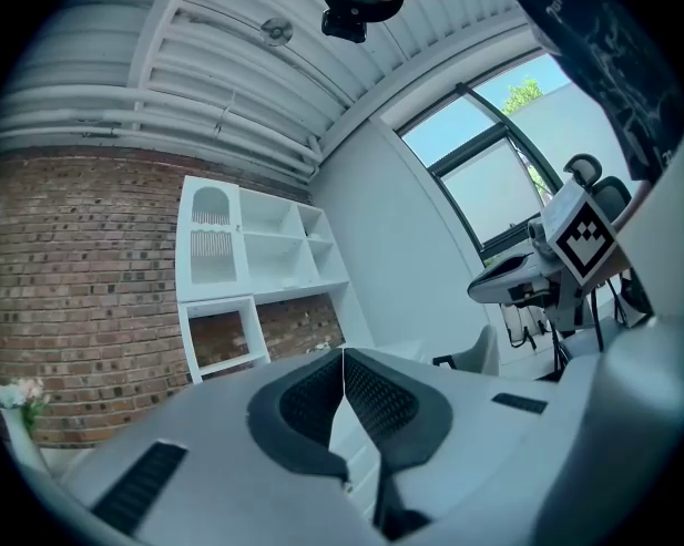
> how far is the surface at (316, 251) from the surface at (427, 197) in real life
A) 3.1 ft B) 5.6 ft
A) 3.1 ft
> how far is the surface at (278, 331) from the surface at (285, 179) in real life
A) 8.2 ft B) 5.1 ft
B) 5.1 ft
> how far is the surface at (438, 310) from the surface at (439, 155) in real life
A) 9.6 ft B) 20.6 ft C) 4.5 ft D) 43.9 ft
C) 4.5 ft
> Camera-wise, the surface at (316, 251) or the surface at (438, 310), which is closer?
A) the surface at (316, 251) B) the surface at (438, 310)
B) the surface at (438, 310)
